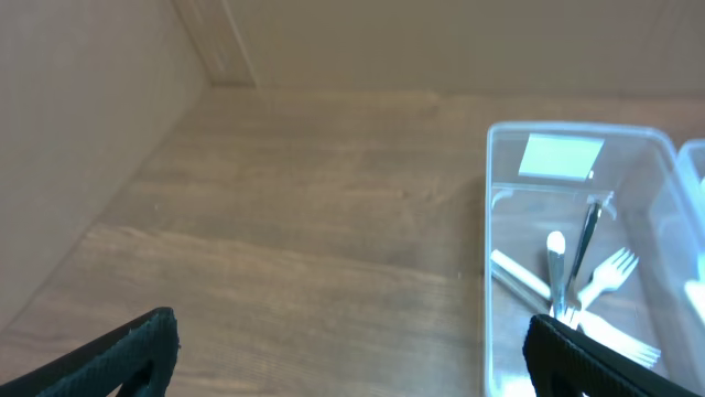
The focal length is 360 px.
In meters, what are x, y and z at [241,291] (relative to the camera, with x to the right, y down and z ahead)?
(-0.140, 0.114, 0.444)

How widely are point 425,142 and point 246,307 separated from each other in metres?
0.359

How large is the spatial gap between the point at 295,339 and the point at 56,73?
481 millimetres

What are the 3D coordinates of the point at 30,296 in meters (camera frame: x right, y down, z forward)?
(-0.440, 0.131, 0.482)

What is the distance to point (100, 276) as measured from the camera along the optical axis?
19.29 inches

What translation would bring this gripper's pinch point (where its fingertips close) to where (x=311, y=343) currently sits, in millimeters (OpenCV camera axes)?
(-46, 124, 297)

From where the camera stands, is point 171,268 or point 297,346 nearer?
point 297,346

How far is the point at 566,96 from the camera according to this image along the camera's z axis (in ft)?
1.976

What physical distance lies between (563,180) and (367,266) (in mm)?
279

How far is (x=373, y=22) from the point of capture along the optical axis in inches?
23.30

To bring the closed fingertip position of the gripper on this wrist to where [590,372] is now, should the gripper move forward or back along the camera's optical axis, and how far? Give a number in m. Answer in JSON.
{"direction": "back", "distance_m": 0.025}

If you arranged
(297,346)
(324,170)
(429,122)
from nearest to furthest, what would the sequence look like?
(297,346), (324,170), (429,122)

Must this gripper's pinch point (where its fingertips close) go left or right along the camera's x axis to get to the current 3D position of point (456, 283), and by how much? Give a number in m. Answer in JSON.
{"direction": "right", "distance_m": 0.119}

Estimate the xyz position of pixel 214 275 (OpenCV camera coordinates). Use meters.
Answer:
(-0.182, 0.098, 0.466)

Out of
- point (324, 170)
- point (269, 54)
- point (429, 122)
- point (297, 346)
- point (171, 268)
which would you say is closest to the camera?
point (297, 346)

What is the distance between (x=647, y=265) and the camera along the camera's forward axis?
396 millimetres

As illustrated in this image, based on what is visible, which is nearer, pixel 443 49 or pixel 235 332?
pixel 235 332

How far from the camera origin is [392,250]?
1.490 ft

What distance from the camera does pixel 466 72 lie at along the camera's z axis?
62.0cm

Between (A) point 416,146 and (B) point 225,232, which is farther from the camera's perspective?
(A) point 416,146

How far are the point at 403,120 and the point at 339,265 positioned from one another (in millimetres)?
293

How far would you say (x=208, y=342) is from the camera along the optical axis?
0.408 m

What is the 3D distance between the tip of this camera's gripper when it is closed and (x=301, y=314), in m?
0.340

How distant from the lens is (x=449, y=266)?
42.9 centimetres

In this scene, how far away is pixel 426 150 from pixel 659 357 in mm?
365

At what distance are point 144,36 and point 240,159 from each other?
0.888 ft

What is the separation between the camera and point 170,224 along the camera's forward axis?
535 millimetres
